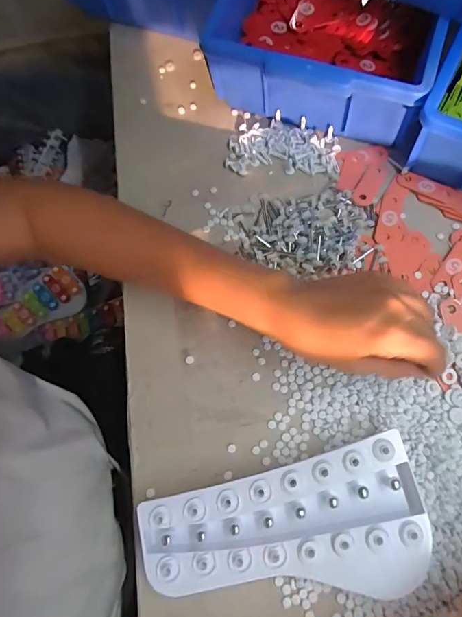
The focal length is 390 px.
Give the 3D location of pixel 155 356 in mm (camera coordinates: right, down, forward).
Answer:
(-68, 46, 406)

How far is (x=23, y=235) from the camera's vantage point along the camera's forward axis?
1.131ft

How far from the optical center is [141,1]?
0.46m

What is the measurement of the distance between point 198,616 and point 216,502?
102 mm

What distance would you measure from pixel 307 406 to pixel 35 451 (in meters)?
0.24

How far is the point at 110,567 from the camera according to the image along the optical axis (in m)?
0.37

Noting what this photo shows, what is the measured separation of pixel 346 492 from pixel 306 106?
15.72 inches

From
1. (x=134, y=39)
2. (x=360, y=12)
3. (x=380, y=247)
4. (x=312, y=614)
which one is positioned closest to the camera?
(x=312, y=614)

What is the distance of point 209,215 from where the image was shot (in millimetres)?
445

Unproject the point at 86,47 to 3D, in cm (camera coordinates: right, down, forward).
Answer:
(-29.6, -55.9, 86.6)

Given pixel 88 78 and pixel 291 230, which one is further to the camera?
pixel 88 78

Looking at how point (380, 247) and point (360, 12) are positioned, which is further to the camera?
point (360, 12)

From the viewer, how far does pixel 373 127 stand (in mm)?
416

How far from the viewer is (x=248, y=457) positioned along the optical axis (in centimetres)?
36.9

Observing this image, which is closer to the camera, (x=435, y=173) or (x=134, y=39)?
(x=435, y=173)

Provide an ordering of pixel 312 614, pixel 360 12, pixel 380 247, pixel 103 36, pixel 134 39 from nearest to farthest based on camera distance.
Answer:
pixel 312 614
pixel 380 247
pixel 360 12
pixel 134 39
pixel 103 36

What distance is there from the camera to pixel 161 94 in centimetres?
49.5

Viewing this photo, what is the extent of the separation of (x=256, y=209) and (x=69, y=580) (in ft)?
1.23

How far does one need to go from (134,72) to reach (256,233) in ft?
0.88

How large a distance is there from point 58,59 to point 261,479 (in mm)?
920

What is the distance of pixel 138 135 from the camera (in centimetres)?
49.2

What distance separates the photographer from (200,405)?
39.0cm

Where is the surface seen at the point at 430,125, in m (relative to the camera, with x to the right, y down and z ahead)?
(0.196, -0.178, 0.346)
